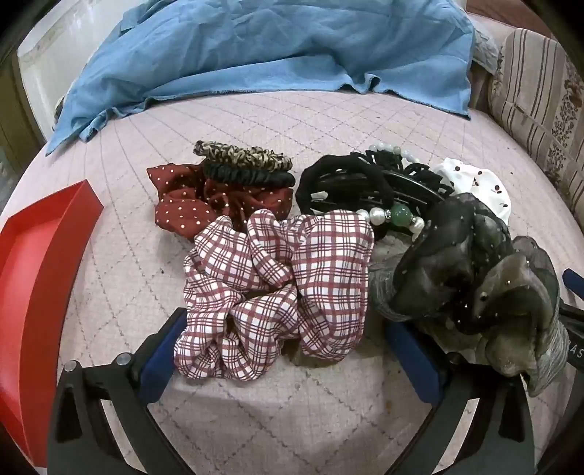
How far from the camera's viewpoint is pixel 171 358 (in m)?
0.076

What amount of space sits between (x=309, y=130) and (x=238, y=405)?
0.744 feet

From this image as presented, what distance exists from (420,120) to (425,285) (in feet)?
0.931

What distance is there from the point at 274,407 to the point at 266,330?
0.042m

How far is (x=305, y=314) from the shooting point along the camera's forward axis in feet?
0.255

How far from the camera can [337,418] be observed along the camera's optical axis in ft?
0.247

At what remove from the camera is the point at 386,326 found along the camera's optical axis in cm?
9.8

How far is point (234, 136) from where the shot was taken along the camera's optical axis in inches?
7.90

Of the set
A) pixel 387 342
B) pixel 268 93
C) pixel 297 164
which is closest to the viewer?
pixel 387 342

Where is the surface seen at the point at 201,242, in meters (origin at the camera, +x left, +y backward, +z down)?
(0.036, -0.085, -0.001)

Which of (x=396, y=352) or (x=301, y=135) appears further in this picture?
(x=301, y=135)

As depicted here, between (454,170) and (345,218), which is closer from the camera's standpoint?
(345,218)

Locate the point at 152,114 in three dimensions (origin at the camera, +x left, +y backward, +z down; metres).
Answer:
(0.233, -0.279, -0.220)

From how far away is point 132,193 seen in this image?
162mm

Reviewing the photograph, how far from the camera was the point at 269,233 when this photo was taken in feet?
0.282

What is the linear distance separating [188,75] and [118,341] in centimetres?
43.4

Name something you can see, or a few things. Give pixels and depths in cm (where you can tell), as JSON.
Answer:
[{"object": "leopard-print tie", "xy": [244, 155]}, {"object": "dark organza scrunchie", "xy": [475, 274], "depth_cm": 5.3}, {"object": "black satin tie", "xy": [248, 175]}, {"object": "plaid scrunchie", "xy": [274, 292], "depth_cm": 8.1}, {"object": "bead-and-pearl tie", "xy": [394, 217]}, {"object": "pinkish quilted bed cover", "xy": [120, 277], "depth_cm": 11.6}]

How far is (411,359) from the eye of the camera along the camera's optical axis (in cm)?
7.3
